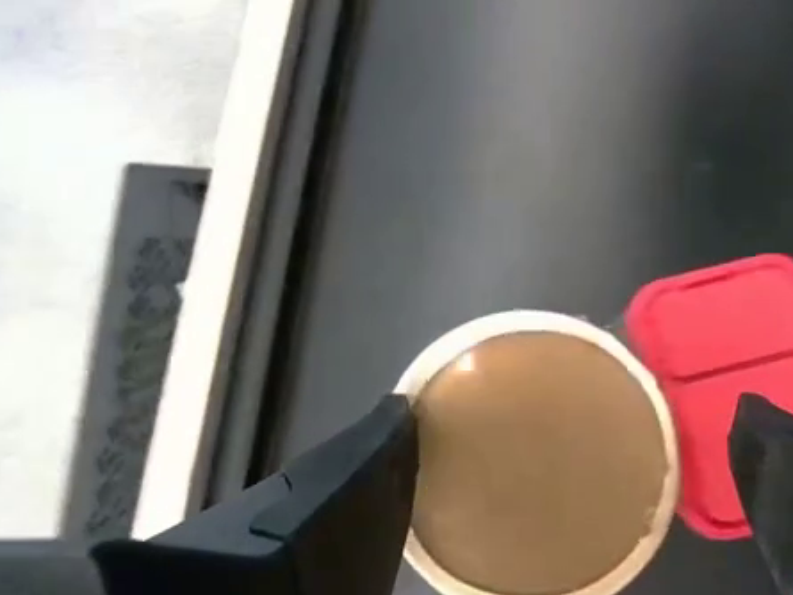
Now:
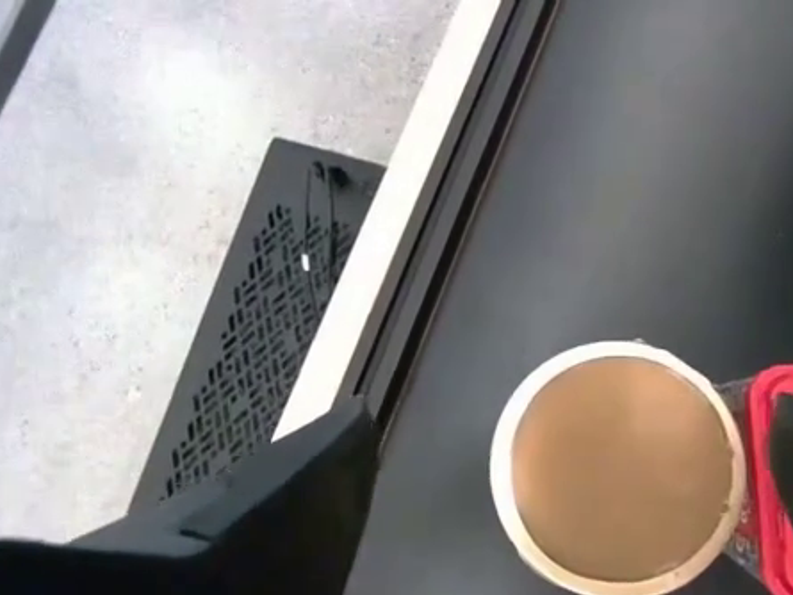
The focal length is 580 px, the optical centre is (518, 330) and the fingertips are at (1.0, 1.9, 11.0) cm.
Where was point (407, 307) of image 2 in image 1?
[262, 313]
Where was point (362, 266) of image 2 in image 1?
[204, 274]
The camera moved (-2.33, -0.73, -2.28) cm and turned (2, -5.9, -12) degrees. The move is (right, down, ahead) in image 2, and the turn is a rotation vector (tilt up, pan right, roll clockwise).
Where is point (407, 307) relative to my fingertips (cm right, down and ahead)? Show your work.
In image 1: (262, 313)
Lens distortion: small
Without the rotation = (262, 313) rotated by (-2, 5.9, 12) degrees = (337, 289)
Disparity in x = 337 − 407 = -70 px
Pixels from centre = 337 − 518 = -181 px
Depth = (focal length × move right − pixels from centre × move ahead) / disparity = (580 × (-2.33) − (-181) × (-2.28)) / (-70) = (-1351.4 − 412.68) / (-70) = -1764.08 / (-70) = 25.2 cm
Right of the camera = (x − centre x) × depth / focal length = (407 − 518) × 25.2 / 580 = -4.8 cm
Down from the camera = (y − centre y) × depth / focal length = (307 − 330) × 25.2 / 580 = -1.0 cm
Offset = (right, down, depth) − fingertips = (-4.8, -1.0, 25.2) − (1.0, 1.9, 11.0) = (-5.8, -2.9, 14.2) cm
Between the fingers? no
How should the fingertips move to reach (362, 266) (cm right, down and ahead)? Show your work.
In image 1: (204, 274)
Lens distortion: small
Without the rotation = (204, 274) rotated by (-2, 5.9, 12) degrees = (293, 242)
Disparity in x = 293 − 362 = -69 px
Pixels from centre = 293 − 518 = -225 px
Depth = (focal length × move right − pixels from centre × move ahead) / disparity = (580 × (-2.33) − (-225) × (-2.28)) / (-69) = (-1351.4 − 513) / (-69) = -1864.4 / (-69) = 27.0 cm
Right of the camera = (x − centre x) × depth / focal length = (362 − 518) × 27.0 / 580 = -7.3 cm
Down from the camera = (y − centre y) × depth / focal length = (266 − 330) × 27.0 / 580 = -3.0 cm
Offset = (right, down, depth) − fingertips = (-7.3, -3.0, 27.0) − (1.0, 1.9, 11.0) = (-8.3, -4.9, 16.0) cm
Between the fingers? no
